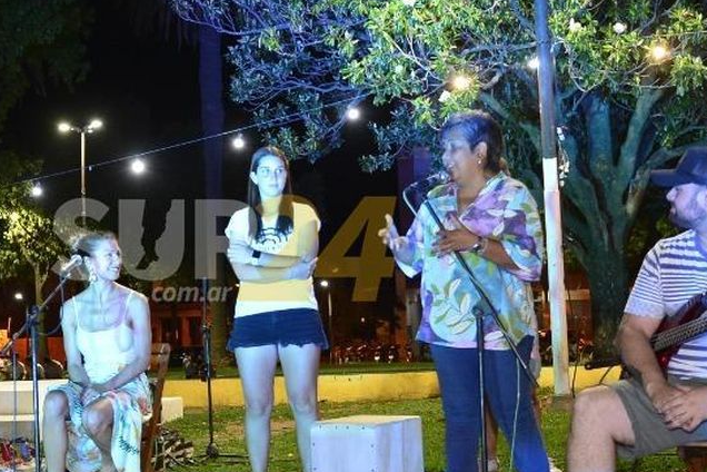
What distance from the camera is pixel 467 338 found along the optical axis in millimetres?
5512

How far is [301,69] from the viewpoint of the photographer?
1759 centimetres

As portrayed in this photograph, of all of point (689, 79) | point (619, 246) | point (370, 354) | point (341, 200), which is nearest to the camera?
point (689, 79)

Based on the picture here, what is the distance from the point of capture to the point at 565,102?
17378 mm

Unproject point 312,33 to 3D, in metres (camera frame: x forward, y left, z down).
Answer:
(16.71, 0.53, -2.58)

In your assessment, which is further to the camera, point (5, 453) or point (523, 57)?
point (523, 57)

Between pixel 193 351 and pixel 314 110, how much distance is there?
11493 mm

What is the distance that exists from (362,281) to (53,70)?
91.9ft

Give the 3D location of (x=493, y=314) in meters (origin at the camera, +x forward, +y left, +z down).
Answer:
(5.44, -0.57, 0.32)

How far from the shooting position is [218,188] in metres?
27.8

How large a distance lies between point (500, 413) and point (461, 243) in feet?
3.07

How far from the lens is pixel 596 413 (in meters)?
4.33

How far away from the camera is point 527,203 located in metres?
5.59

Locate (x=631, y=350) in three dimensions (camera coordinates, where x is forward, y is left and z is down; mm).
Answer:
(4411, -912, 377)

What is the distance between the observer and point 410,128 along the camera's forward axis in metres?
16.7

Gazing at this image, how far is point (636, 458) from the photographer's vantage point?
4.54 metres

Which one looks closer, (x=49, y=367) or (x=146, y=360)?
(x=146, y=360)

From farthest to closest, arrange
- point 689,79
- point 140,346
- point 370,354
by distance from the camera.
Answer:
point 370,354 → point 689,79 → point 140,346

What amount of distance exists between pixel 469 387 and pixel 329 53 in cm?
1250

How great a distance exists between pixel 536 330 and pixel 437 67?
10.1 metres

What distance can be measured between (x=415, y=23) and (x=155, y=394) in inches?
357

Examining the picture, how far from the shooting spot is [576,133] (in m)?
18.2

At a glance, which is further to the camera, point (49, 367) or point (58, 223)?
point (58, 223)
